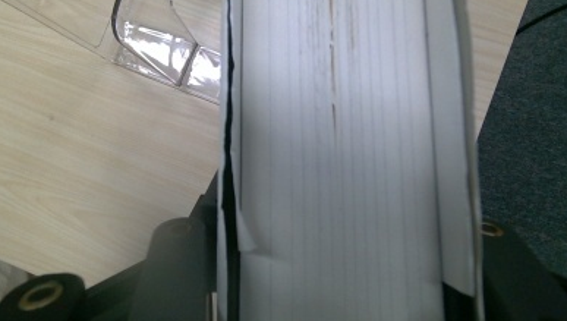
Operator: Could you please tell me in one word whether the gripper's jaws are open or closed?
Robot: Open
Operator: does the camera sit more than 17 centimetres from the page block @ [340, 163]
Robot: nope
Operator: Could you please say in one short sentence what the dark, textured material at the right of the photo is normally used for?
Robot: It looks like carpet, which is normally used to cover a floor.
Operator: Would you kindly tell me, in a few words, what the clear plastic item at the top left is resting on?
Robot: On the light wood-grain surface
